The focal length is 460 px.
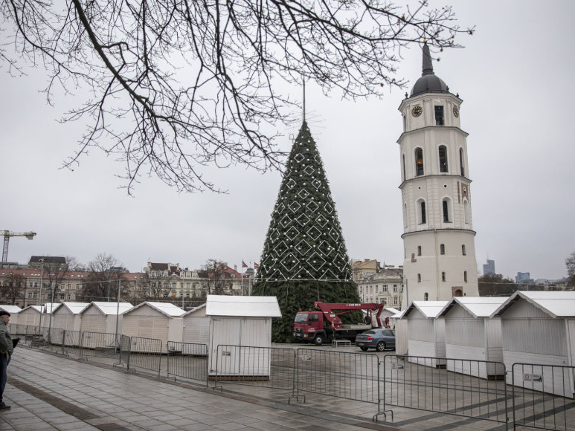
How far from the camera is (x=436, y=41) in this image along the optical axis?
16.2ft

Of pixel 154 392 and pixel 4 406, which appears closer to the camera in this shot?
pixel 4 406

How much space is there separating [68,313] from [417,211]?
3211 centimetres

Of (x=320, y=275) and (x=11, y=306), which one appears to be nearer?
(x=320, y=275)

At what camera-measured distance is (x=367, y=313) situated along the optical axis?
34.5 meters

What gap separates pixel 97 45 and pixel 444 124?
147 feet

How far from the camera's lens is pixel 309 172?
124 ft

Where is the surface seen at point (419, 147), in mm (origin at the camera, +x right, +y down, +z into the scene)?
(13251, -6803, 46183)

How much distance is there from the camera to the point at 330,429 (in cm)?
759

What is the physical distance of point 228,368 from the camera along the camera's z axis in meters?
13.8

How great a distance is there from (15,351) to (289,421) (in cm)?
1927

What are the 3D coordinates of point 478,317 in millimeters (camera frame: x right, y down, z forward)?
(6587, 3521, 15912)

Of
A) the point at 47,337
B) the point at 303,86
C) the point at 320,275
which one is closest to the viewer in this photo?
the point at 303,86

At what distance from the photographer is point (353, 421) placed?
8370 mm

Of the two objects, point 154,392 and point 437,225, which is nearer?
point 154,392

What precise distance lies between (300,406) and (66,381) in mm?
6815

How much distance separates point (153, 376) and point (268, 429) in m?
7.90

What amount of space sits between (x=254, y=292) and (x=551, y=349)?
26.4 m

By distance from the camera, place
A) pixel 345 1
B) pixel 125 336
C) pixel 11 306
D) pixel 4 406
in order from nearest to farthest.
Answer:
pixel 345 1 < pixel 4 406 < pixel 125 336 < pixel 11 306

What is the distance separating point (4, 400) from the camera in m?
9.04

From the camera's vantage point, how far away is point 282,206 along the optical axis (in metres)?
36.8

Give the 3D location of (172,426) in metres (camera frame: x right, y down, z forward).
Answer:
(-1.86, 3.41, 7.47)

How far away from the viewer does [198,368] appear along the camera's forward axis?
17.1 meters
